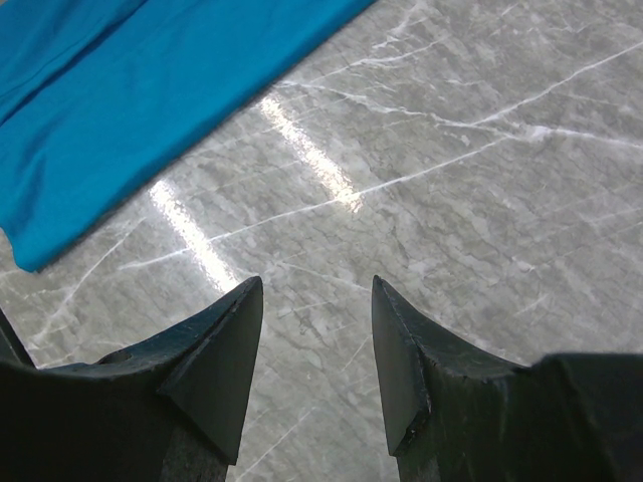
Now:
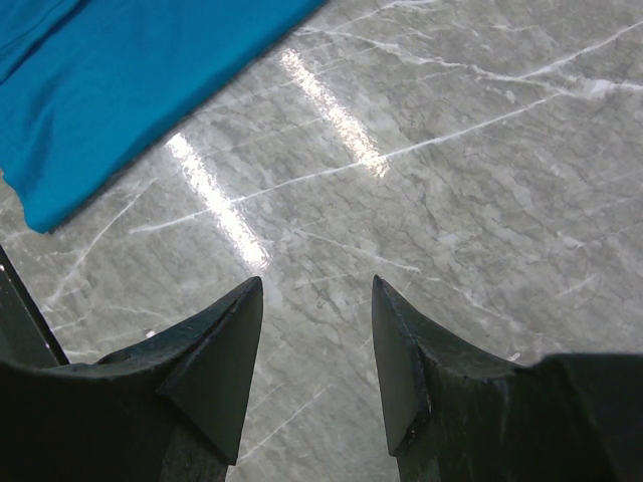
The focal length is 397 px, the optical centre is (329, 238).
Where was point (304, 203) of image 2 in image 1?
[286, 237]
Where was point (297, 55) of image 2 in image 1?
[277, 105]
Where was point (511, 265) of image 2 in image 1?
[474, 288]
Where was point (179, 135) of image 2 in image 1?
[168, 177]
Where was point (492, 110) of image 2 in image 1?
[450, 152]
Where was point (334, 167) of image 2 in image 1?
[312, 204]
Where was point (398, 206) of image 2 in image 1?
[371, 238]
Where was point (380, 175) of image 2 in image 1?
[354, 210]
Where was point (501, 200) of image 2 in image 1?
[462, 230]
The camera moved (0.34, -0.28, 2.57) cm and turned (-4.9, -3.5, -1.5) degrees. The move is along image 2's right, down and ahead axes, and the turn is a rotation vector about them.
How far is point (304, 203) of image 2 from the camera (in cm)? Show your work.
Same point in image 1: (286, 237)
Lens distortion: small
Without the rotation = (286, 237) rotated by (4.9, 3.5, 1.5) degrees = (311, 202)
Parallax in x = 311 - 304 = 7 px, too small to triangulate
Estimated depth: about 28.8 cm
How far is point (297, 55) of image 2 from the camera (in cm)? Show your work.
Same point in image 1: (277, 105)
Lens distortion: small
Without the rotation = (277, 105) rotated by (4.9, 3.5, 1.5) degrees = (304, 66)
Parallax in y = 66 - 55 = 11 px
Pixels from centre = 66 - 238 = -172 px
Depth = (focal length * move down - pixels from centre * move ahead) / parallax = (397 * (-0.28) - (-172) * 2.57) / 11 = (-111.16 - (-442.04)) / 11 = 330.88 / 11 = 30.1 cm
